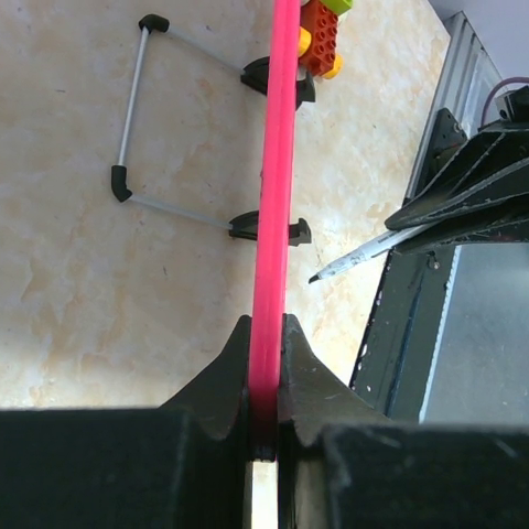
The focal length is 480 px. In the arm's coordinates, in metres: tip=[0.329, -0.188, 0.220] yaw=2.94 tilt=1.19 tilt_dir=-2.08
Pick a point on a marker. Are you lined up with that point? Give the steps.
Marker: pixel (390, 239)
Going straight down, the gripper lands at: (74, 346)
Error right in the picture: about 0.127 m
Error up in the picture: about 0.060 m
Picture right, in the arm's axes = (cos(yaw), sin(yaw)) = (cos(2.94), sin(2.94)) = (-0.980, 0.200)
Picture up, in the arm's axes = (-sin(yaw), cos(yaw)) = (-0.200, -0.980)
Move = error right * picture right + error up * picture up = 0.127 * (-0.980, 0.200) + 0.060 * (-0.200, -0.980) = (-0.136, -0.033) m
Goal = tip + move = (0.329, -0.188) + (-0.136, -0.033) = (0.193, -0.221) m
Distance to move = sqrt((-0.136)^2 + (-0.033)^2) = 0.140 m
Lined up (within 0.02 m)? 0.140 >= 0.02, so no
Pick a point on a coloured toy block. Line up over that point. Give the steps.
Coloured toy block: pixel (325, 39)
Going straight down, the gripper lands at: (74, 346)
Error right in the picture: about 0.210 m
Error up in the picture: about 0.312 m
Picture right, in the arm's axes = (cos(yaw), sin(yaw)) = (cos(2.94), sin(2.94)) = (-0.980, 0.200)
Picture up, in the arm's axes = (-sin(yaw), cos(yaw)) = (-0.200, -0.980)
Move = error right * picture right + error up * picture up = 0.210 * (-0.980, 0.200) + 0.312 * (-0.200, -0.980) = (-0.268, -0.264) m
Goal = tip + move = (0.329, -0.188) + (-0.268, -0.264) = (0.061, -0.452) m
Distance to move = sqrt((-0.268)^2 + (-0.264)^2) = 0.376 m
Lined up before the move (within 0.02 m)? 0.376 >= 0.02, so no
